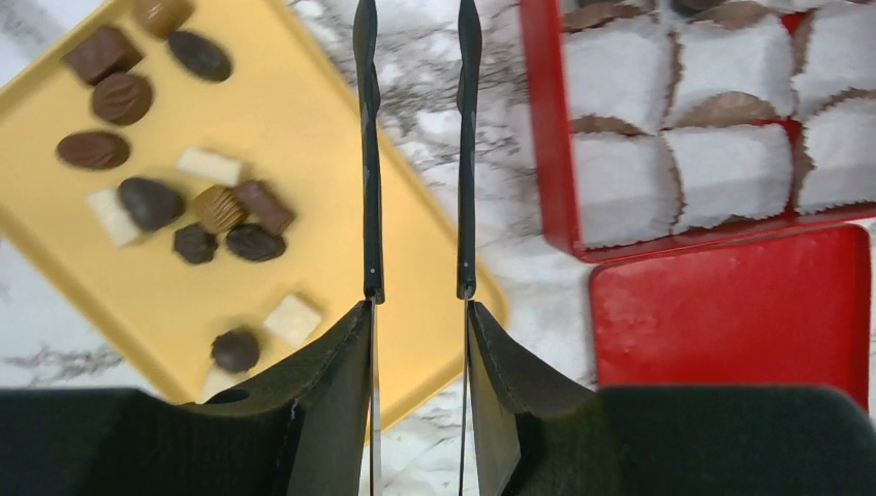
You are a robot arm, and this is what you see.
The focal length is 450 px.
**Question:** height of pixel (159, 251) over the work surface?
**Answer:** 2.0 cm

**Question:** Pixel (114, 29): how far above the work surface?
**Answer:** 2.7 cm

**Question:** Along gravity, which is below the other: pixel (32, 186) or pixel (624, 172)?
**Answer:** Pixel (624, 172)

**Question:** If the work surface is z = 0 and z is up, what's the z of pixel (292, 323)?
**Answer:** 3.2 cm

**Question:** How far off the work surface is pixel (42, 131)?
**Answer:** 2.3 cm

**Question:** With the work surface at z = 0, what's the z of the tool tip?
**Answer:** 15.8 cm

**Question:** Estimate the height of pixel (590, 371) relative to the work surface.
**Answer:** 0.0 cm

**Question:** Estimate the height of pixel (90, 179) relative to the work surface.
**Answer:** 2.1 cm

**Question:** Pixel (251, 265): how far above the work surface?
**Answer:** 1.6 cm

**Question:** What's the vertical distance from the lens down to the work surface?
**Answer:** 29.9 cm

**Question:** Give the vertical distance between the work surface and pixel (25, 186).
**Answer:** 2.5 cm

